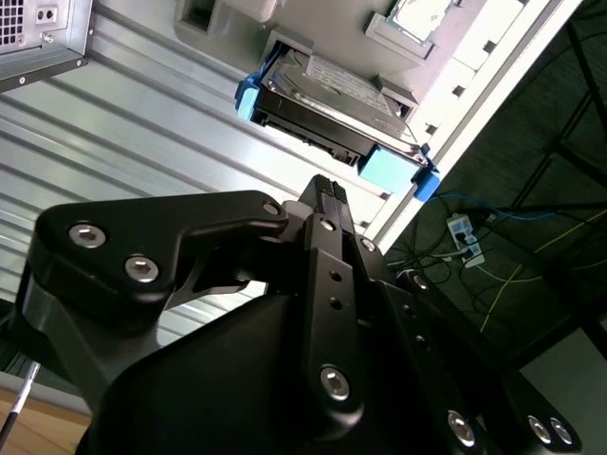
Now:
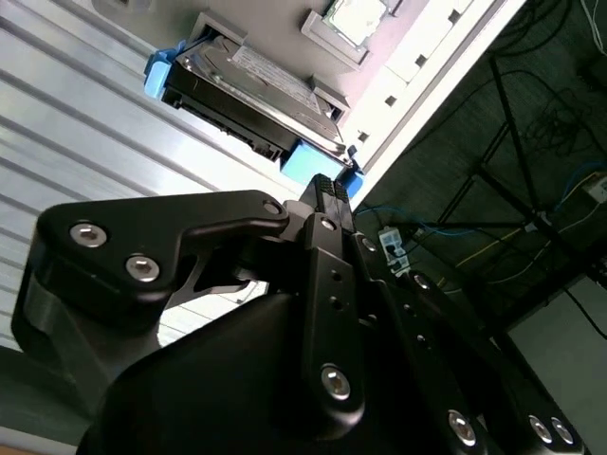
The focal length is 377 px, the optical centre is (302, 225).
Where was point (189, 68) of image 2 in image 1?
[273, 90]
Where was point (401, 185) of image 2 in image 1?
[469, 170]
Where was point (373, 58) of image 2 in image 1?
[439, 51]
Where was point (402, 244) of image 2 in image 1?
[473, 231]
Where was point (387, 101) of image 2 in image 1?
[455, 92]
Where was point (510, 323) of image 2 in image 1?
[602, 313]
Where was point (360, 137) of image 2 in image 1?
[428, 130]
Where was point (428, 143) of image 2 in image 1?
[497, 124]
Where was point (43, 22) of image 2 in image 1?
[136, 55]
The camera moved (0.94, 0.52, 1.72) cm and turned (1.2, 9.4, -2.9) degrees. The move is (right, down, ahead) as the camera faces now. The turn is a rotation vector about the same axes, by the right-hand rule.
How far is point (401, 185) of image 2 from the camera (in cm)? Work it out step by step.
Same point in image 1: (469, 170)
Lens distortion: small
With the camera's turn undone = (469, 170) rotated by (-1.2, -9.4, 2.9) degrees = (401, 187)
Parallax in y = 187 - 185 = 2 px, too small to triangulate
Depth ≈ 129.9 cm
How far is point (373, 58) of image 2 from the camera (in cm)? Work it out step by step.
Same point in image 1: (439, 51)
Lens distortion: small
With the camera's turn undone = (439, 51) rotated by (-1.2, -9.4, 2.9) degrees = (379, 73)
Parallax in y = 73 - 58 = 15 px
Pixels from centre = 73 - 225 = -152 px
Depth = (focal length × move down - pixels from centre × move ahead) / parallax = (377 × 0.52 - (-152) × 1.72) / 15 = (196.04 - (-261.44)) / 15 = 457.48 / 15 = 30.5 cm
